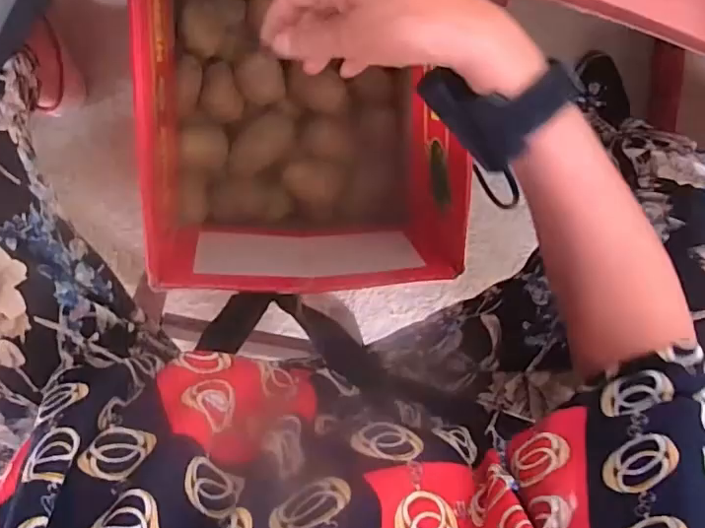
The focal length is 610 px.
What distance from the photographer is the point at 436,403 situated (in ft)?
1.349

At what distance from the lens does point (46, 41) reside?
0.543 metres

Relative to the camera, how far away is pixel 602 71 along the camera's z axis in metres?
0.722

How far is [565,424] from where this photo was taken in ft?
0.945

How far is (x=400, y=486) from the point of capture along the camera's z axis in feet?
0.826

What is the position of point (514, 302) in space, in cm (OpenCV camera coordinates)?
(11.4, 2.8, 41.5)

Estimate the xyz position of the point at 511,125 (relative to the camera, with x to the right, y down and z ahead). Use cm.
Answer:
(8.0, -6.5, 28.7)

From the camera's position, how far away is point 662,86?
75.2 cm

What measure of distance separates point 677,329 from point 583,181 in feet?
0.306

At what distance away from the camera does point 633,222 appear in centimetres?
27.9

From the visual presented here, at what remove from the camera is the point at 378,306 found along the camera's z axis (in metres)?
0.796

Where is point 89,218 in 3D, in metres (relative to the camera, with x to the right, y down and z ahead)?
(-0.313, -0.053, 0.680)

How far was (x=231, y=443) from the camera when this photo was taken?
0.944 feet
